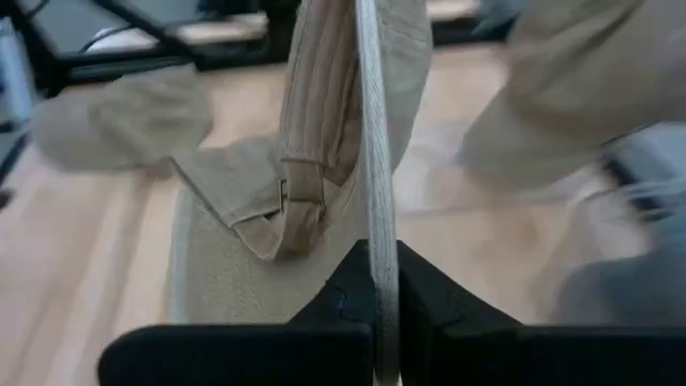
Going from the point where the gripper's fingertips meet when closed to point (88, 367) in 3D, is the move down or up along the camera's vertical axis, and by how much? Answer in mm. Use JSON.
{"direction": "down", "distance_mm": 128}

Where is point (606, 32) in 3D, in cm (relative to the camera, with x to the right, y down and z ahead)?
(21.2, -13.1, 27.6)

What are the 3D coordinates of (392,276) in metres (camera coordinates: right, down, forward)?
(0.011, 0.019, 0.080)

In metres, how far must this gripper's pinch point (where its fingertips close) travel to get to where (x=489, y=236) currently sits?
0.285

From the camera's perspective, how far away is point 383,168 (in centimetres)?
9.0

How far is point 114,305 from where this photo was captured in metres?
0.324

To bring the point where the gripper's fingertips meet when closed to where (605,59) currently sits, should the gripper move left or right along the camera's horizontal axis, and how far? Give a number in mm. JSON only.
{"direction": "right", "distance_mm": 198}

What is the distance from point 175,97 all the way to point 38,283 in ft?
0.862

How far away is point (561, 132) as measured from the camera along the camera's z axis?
0.327 meters

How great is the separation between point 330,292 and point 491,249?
31.8 cm

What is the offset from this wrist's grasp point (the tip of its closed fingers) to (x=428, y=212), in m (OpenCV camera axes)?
(0.081, 0.001, 0.270)

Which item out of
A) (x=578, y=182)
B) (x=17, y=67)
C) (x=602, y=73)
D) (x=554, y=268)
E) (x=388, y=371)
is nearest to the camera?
(x=388, y=371)

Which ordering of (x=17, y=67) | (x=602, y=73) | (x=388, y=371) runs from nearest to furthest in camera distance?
(x=388, y=371), (x=602, y=73), (x=17, y=67)

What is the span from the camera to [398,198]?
0.392 metres

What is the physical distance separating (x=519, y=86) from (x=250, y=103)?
1.175 feet

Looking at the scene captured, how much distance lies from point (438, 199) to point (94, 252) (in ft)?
1.230

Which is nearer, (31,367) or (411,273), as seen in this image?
(411,273)

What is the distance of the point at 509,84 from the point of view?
359 mm

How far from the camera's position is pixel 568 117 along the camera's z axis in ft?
1.027

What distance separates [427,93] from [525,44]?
0.590ft

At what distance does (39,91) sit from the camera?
0.503 m

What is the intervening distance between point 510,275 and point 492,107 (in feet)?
0.635

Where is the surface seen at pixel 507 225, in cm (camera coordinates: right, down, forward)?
(17.3, 3.3, 36.5)

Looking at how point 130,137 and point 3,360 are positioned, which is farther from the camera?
point 130,137

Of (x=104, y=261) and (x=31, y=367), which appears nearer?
(x=31, y=367)

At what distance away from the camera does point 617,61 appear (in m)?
0.266

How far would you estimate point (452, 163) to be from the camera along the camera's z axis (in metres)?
0.424
